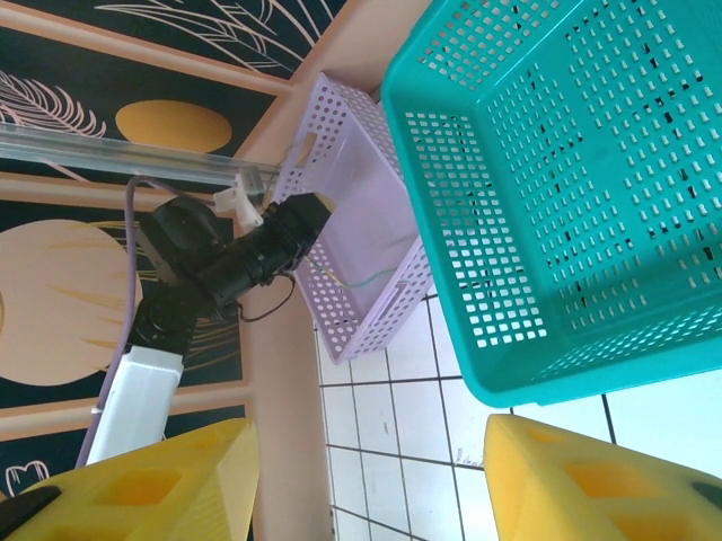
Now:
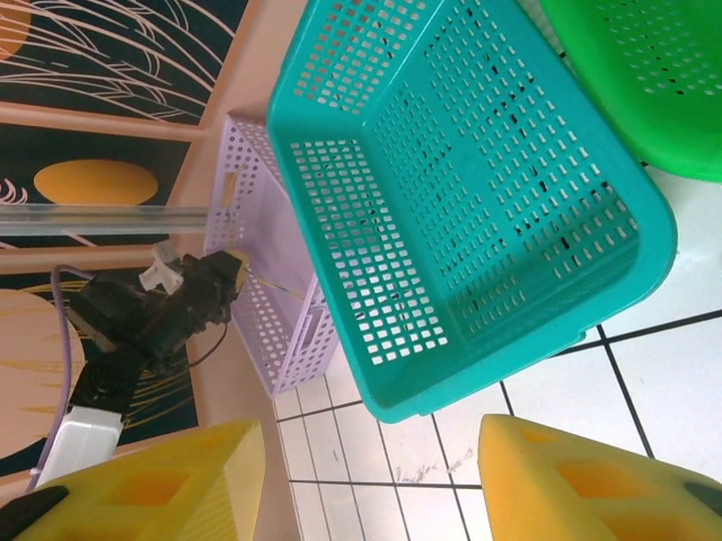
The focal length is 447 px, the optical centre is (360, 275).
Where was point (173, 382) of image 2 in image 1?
[224, 333]
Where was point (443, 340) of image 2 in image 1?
[543, 333]
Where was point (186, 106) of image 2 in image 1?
[284, 59]
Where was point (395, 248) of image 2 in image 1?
[501, 233]
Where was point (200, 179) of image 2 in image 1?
[273, 135]
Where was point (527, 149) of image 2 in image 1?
[679, 151]
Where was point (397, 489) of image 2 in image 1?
[455, 469]
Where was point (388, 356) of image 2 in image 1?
[492, 341]
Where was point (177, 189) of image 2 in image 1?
[248, 143]
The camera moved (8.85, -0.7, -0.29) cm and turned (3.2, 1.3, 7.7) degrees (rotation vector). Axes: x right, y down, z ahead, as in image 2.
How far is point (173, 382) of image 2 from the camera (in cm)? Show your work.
Match in image 1: (224, 333)
Lens distortion: small
Corrected for the turn = (224, 333) rotated by (-3.2, -1.3, -7.7) degrees = (222, 378)
Parallax in x = 222 − 173 = 49 px
Pixels from centre = 222 − 360 = -138 px
Depth = (focal length × move right − pixels from centre × move ahead) ÷ parallax = (447 × 8.85 − (-138) × (-0.29)) ÷ 49 = (3955.95 − 40.02) ÷ 49 = 3915.93 ÷ 49 = 79.9 cm
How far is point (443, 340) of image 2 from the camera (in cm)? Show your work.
Match in image 1: (543, 333)
Lens distortion: small
Corrected for the turn = (543, 333) rotated by (-3.2, -1.3, -7.7) degrees = (540, 333)
Parallax in x = 540 − 443 = 97 px
Pixels from centre = 540 − 360 = 180 px
Depth = (focal length × move right − pixels from centre × move ahead) ÷ parallax = (447 × 8.85 − 180 × (-0.29)) ÷ 97 = (3955.95 − (-52.2)) ÷ 97 = 4008.15 ÷ 97 = 41.3 cm
